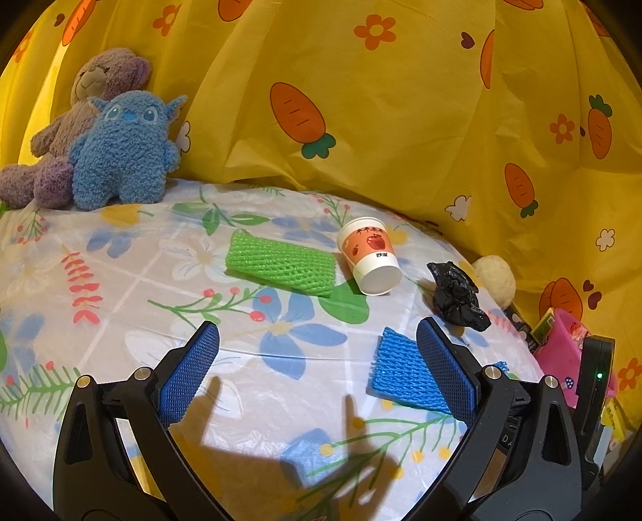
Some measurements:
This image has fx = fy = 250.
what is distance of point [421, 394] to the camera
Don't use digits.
One hundred seventy-eight millimetres
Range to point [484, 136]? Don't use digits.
Three hundred fifty-seven millimetres
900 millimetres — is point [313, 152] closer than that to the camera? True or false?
True
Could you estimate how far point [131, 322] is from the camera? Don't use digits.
One hundred sixty millimetres
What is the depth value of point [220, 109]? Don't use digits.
Two hundred ninety-eight millimetres
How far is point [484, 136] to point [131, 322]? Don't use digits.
Six hundred two millimetres
